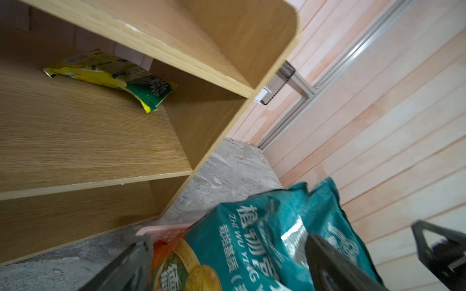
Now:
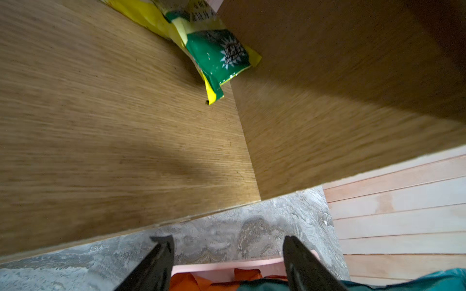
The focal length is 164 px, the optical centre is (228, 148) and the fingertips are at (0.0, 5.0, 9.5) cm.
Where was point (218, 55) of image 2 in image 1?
[149, 89]
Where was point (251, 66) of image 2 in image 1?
[173, 90]
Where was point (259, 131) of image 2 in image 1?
[184, 131]
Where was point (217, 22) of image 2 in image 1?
[145, 72]
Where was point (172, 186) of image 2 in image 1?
[129, 163]
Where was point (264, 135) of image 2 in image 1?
[186, 132]
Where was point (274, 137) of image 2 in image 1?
[190, 131]
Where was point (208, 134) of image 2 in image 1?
[150, 138]
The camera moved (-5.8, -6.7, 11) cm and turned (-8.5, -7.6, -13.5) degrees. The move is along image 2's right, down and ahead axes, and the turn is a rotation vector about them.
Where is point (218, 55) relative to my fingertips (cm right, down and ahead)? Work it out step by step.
Same point in image 1: (149, 89)
Lens distortion: small, but non-square pixels can throw off triangulation
Depth: about 14.1 cm
Right of the camera: about -0.9 cm
Down from the camera: about -7.6 cm
Offset = (right, down, depth) - fingertips = (-0.9, -7.6, 14.1) - (0.0, 5.0, 9.5) = (-0.9, -12.6, 4.6) cm
Between the fingers? no
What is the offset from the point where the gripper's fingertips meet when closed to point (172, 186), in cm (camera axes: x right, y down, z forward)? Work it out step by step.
Same point in image 1: (129, 163)
Lens distortion: small
Corrected for the turn = (129, 163) rotated by (8.5, 7.6, 13.5) degrees = (158, 119)
Shift in y = 119 - 186 = -67 px
Pixels from centre = 119 - 148 = -29 px
Depth = (focal length * move down - pixels from centre * move ahead) / shift = (164 * (-6.7) - (-29) * 11) / (-67) = (-1098.8 - (-319)) / (-67) = -779.8 / (-67) = 11.6 cm
Right of the camera: about -4.0 cm
Down from the camera: about 2.5 cm
Offset = (right, down, depth) - fingertips = (-4.0, 2.5, 11.6) - (0.0, 5.0, 9.5) = (-4.0, -2.5, 2.1) cm
Between the fingers? no
